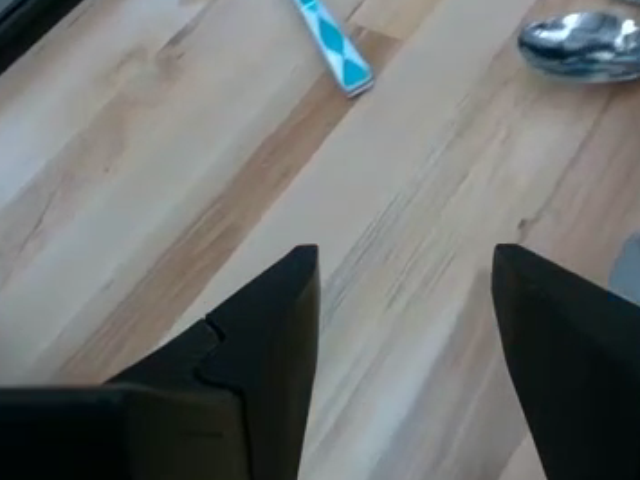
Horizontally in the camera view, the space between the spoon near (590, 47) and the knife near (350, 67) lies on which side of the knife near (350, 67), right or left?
right
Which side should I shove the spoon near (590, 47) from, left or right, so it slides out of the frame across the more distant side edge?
right
